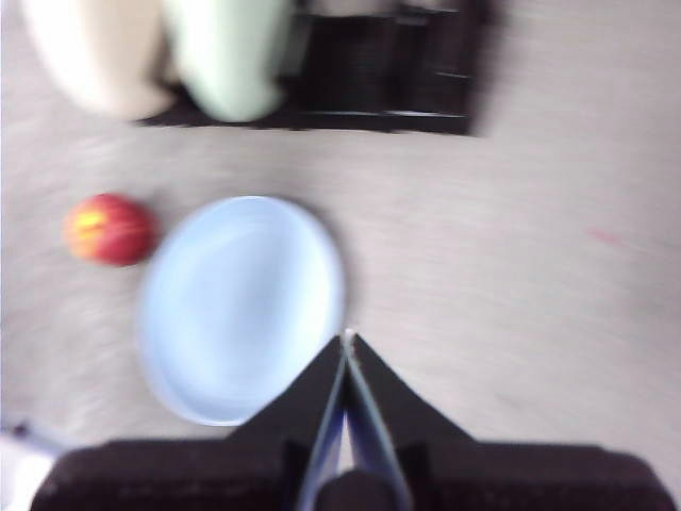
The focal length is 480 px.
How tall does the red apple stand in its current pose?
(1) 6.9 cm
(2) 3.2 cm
1
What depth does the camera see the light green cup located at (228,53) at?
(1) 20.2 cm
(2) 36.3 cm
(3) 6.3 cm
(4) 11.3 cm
2
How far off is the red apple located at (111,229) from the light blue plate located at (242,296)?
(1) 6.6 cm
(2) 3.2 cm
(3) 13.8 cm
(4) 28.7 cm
3
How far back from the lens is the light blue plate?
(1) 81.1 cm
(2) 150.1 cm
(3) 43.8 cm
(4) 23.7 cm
3
